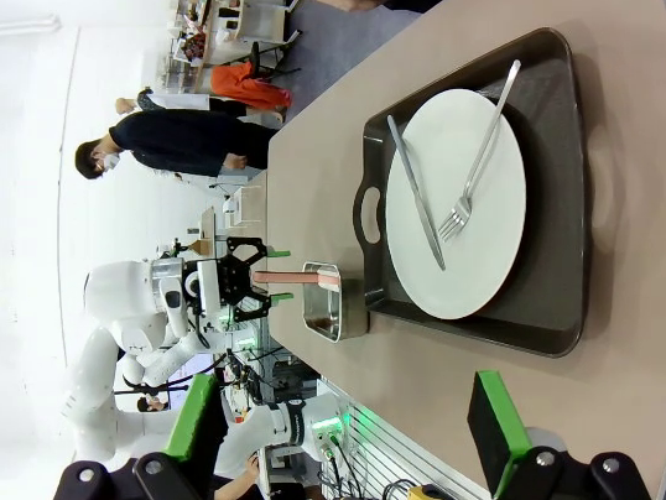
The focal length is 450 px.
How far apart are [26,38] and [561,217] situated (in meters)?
5.333

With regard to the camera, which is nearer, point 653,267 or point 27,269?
point 653,267

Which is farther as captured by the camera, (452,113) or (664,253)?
(452,113)

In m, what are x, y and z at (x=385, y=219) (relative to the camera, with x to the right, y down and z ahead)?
(0.078, -0.045, 0.662)

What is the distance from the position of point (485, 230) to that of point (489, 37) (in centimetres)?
22.2

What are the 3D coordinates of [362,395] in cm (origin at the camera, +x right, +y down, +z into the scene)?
(4.9, 25.2, 75.0)

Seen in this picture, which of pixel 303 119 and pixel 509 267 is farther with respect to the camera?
pixel 303 119

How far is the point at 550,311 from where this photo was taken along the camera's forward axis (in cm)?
37.9

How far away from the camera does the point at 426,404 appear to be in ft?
1.863

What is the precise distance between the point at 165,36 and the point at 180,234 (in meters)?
2.217

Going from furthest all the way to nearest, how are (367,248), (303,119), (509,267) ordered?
(303,119), (367,248), (509,267)

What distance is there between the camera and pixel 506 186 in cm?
40.5

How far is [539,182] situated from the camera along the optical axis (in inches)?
15.37

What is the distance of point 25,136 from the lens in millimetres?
3738

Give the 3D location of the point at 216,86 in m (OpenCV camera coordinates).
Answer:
(-1.216, -1.693, 4.331)

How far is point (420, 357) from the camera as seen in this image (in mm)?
585

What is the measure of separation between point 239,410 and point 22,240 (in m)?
2.959

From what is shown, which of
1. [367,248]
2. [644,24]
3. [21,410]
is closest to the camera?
[644,24]

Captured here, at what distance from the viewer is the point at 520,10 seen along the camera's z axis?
1.304 feet

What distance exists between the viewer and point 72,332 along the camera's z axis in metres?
3.975

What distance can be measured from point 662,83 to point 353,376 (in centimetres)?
67.1

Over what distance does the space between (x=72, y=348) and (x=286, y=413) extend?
3.838 metres

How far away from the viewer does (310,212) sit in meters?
0.985
